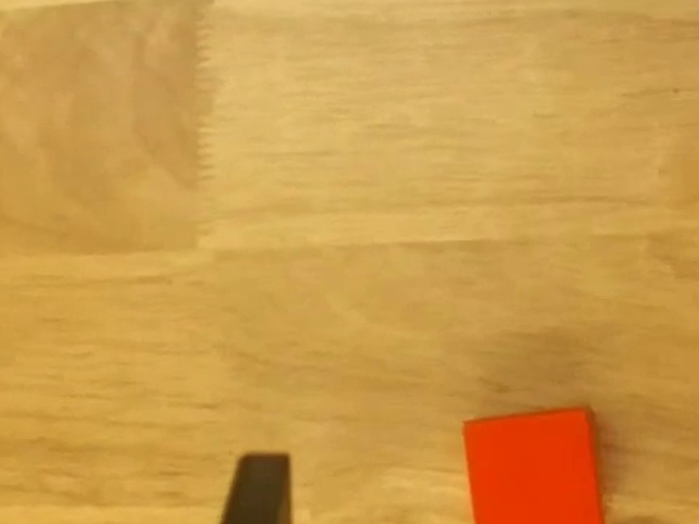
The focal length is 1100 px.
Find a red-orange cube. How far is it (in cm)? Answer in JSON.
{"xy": [527, 450], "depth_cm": 27.7}
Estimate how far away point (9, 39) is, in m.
0.34
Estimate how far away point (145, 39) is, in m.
0.33
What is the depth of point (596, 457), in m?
0.28
